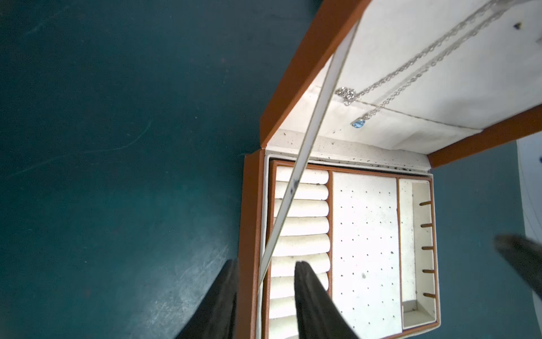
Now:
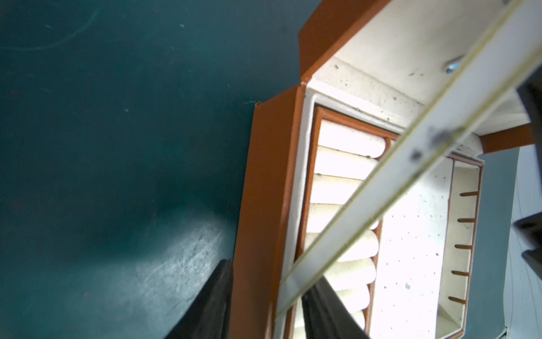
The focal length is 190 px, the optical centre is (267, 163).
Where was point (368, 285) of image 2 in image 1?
[327, 272]
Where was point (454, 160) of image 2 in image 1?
[397, 178]
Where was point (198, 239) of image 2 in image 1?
[212, 250]
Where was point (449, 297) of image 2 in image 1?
[423, 294]
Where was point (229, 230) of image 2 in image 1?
[233, 243]
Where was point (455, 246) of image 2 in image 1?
[421, 248]
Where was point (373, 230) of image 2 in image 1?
[326, 234]
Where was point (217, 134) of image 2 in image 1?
[221, 178]
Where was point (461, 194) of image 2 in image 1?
[420, 204]
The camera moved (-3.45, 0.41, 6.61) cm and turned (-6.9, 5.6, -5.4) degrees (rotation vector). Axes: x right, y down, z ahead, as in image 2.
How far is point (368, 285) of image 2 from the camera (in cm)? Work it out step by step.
In image 1: (327, 272)
Lens distortion: small, but non-square pixels can throw off triangulation
Estimated depth ≈ 11.7 cm
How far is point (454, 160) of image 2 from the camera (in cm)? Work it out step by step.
In image 1: (397, 178)
Lens distortion: small
With the camera's turn undone = (397, 178) rotated by (6.9, -5.6, 5.4) degrees = (370, 165)
Disparity in x = 370 - 454 = -84 px
Pixels from centre = 370 - 267 = 103 px
Depth = (focal length * move right - pixels from centre * move ahead) / disparity = (190 * (-3.45) - 103 * 6.61) / (-84) = (-655.5 - 680.83) / (-84) = -1336.33 / (-84) = 15.9 cm
